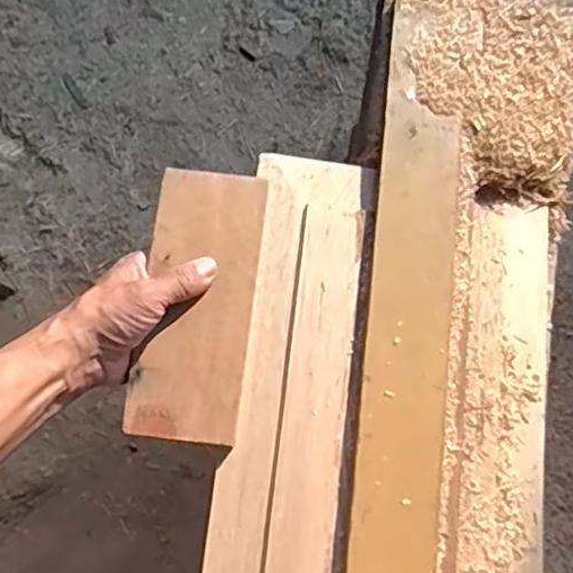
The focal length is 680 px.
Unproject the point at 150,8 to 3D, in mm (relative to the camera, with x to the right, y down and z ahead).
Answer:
(-295, -601, 1477)

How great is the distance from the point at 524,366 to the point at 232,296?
0.774 feet

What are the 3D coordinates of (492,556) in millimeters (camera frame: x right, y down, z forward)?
(149, 196, 493)

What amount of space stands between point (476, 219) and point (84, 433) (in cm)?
84.5

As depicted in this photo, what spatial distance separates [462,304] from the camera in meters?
0.533

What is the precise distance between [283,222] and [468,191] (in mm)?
153

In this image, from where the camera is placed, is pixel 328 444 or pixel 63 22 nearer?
pixel 328 444

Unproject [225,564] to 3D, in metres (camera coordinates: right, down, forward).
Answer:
(-0.043, 0.198, 0.481)

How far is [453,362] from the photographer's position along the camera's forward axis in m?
0.518

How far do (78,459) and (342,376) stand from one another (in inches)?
31.27

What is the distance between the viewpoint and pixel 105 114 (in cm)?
138.3

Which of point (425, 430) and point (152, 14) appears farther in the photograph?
point (152, 14)

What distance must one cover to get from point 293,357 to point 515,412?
17.7 centimetres

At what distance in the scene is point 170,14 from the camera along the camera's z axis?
4.855ft

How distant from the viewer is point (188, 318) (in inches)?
20.24

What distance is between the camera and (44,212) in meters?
1.299

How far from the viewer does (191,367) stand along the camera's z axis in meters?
0.504

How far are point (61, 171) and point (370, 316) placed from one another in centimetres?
98.6

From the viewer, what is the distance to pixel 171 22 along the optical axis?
1472mm

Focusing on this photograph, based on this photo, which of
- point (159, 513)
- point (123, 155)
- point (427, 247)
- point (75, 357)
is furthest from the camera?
point (123, 155)

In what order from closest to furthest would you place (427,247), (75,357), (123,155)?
(75,357)
(427,247)
(123,155)

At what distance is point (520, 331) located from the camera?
1.787 feet

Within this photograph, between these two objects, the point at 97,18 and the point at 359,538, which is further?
the point at 97,18
